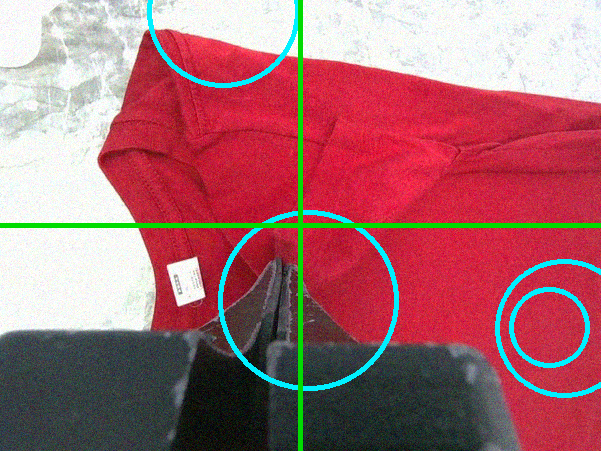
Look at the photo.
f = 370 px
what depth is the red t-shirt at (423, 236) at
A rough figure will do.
around 0.30m
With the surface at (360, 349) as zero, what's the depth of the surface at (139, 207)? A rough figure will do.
around 0.19m
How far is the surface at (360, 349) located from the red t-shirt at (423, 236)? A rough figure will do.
around 0.28m
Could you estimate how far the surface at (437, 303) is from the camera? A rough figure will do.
around 0.30m
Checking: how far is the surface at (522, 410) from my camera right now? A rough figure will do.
around 0.32m
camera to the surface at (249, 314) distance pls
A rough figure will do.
around 0.09m
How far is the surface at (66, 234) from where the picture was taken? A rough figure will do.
around 0.21m
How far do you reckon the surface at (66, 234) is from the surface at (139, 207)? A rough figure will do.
around 0.04m
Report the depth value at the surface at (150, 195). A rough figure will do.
around 0.22m
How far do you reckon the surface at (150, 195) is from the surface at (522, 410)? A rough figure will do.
around 0.35m
